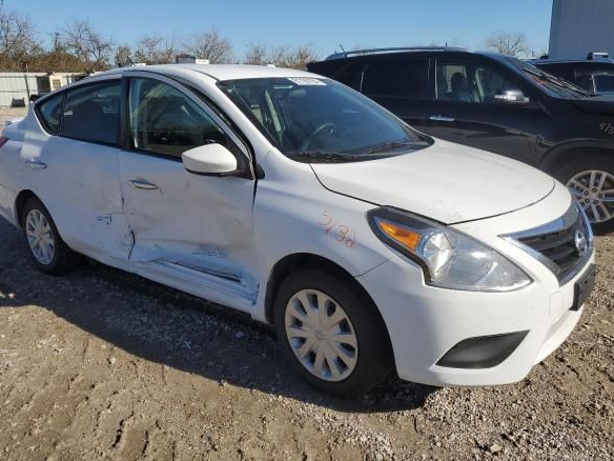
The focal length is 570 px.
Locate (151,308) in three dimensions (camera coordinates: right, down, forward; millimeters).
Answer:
(-1108, 559, 4030)

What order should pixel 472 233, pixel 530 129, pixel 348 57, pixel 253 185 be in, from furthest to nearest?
1. pixel 348 57
2. pixel 530 129
3. pixel 253 185
4. pixel 472 233

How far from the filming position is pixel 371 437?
8.65 feet

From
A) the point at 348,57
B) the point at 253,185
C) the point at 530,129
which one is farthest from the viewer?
the point at 348,57

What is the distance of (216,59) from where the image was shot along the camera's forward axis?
37830 millimetres

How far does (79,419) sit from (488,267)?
2.10m

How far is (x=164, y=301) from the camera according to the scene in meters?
4.14

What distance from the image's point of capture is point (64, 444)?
263cm

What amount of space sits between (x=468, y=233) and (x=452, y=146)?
5.00ft

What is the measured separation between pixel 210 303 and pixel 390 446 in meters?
1.90

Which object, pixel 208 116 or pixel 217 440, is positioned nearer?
pixel 217 440

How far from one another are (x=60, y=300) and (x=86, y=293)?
0.20 m

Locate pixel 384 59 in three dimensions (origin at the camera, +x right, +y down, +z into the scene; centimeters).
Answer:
(88, -195, 646)

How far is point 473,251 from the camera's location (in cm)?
245

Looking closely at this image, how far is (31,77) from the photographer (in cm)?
3318

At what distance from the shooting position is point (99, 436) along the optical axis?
2681 millimetres

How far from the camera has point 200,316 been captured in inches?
153

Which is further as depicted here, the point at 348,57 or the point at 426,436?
the point at 348,57

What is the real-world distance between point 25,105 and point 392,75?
3162 cm

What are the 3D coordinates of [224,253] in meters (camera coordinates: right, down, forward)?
(-0.48, 0.13, 3.28)

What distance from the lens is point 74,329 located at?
12.3ft

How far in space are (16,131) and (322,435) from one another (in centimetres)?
384
